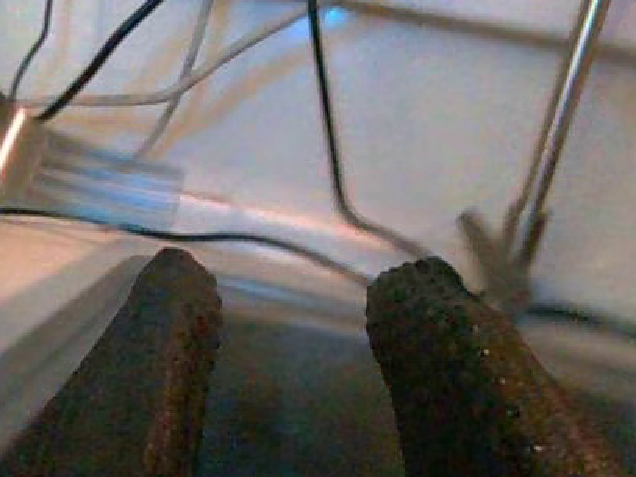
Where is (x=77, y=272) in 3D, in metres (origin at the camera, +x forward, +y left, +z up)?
(0.400, 0.160, -0.023)

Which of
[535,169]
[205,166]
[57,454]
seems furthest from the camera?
[205,166]

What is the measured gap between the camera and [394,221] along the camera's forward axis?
497mm

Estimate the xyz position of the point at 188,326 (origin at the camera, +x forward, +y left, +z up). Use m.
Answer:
(0.078, 0.017, -0.011)

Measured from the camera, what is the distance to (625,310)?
507 mm

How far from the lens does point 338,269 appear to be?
48.9cm

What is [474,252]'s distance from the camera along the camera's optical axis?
1.353 feet

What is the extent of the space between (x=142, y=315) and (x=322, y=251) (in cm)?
41.6

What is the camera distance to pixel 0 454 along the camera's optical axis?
223 millimetres

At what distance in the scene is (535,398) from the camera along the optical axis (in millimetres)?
68

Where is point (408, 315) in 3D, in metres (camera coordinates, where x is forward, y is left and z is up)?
(0.086, -0.012, -0.010)

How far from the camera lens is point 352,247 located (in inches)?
19.39

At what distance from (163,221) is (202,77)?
0.13m

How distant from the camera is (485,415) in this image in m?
0.07

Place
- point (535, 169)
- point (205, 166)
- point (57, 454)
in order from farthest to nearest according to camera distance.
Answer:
point (205, 166) > point (535, 169) > point (57, 454)

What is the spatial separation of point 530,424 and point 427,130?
0.42m

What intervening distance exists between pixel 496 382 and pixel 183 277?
0.04m

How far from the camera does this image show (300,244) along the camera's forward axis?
0.49m

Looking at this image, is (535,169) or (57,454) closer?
(57,454)

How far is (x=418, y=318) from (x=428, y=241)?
1.383 feet

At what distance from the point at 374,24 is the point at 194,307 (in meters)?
0.41

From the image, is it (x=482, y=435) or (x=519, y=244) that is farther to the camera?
(x=519, y=244)
